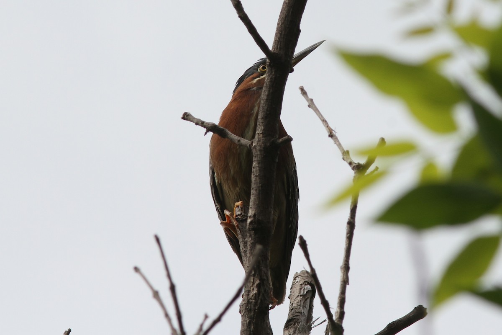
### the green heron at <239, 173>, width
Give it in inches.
3.4

